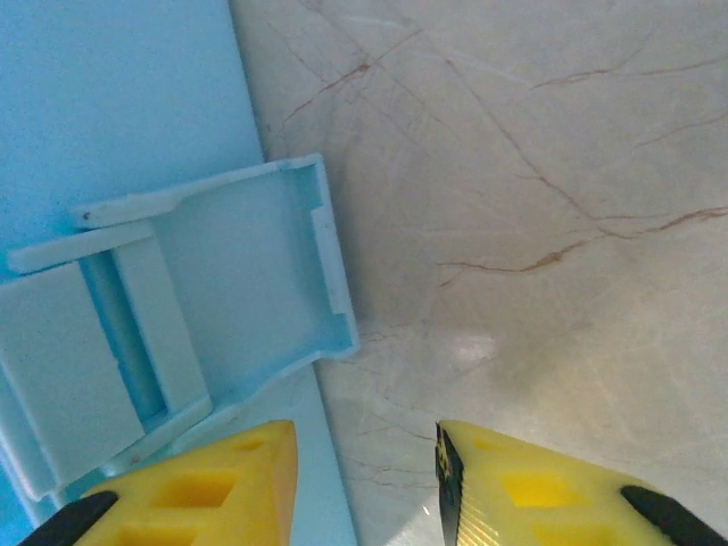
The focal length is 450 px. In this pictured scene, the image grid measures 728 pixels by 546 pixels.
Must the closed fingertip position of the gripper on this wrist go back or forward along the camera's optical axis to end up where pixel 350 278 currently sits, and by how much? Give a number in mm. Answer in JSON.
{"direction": "forward", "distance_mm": 21}

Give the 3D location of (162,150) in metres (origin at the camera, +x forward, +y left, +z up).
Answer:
(0.090, 0.040, 0.025)

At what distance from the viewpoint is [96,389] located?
75mm

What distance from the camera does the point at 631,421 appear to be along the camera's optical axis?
0.086 m

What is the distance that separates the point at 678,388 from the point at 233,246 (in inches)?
3.54

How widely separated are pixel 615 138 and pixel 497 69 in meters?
0.023

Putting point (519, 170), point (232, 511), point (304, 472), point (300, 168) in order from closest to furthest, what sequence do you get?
1. point (232, 511)
2. point (519, 170)
3. point (300, 168)
4. point (304, 472)

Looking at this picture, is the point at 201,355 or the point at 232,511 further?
the point at 201,355

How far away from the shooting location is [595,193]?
0.076 meters

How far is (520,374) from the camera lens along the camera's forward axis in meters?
0.096

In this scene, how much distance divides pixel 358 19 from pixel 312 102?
0.067 feet

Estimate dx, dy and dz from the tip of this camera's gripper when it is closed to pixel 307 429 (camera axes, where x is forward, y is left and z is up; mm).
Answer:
(37, 16, -10)

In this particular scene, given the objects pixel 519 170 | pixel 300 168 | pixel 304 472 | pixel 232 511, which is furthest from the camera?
pixel 304 472

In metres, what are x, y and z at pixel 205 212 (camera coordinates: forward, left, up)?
(0.092, 0.032, 0.013)

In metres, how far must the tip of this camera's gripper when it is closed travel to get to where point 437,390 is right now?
0.026

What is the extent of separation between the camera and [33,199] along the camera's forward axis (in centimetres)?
7.3

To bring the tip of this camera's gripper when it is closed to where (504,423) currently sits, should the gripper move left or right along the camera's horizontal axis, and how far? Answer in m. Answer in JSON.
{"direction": "right", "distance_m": 0.032}

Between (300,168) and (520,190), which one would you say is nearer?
(520,190)

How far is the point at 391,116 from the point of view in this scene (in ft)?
0.301

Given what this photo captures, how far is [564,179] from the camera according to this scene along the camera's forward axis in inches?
3.06

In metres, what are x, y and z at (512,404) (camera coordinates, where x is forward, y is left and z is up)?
(0.099, -0.034, -0.029)

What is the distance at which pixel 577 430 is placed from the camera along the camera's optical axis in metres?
0.093

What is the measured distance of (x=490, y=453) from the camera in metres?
0.074

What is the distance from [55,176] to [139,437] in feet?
0.157

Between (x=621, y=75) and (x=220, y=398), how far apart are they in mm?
95

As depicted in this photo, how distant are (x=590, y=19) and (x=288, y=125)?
0.217 ft
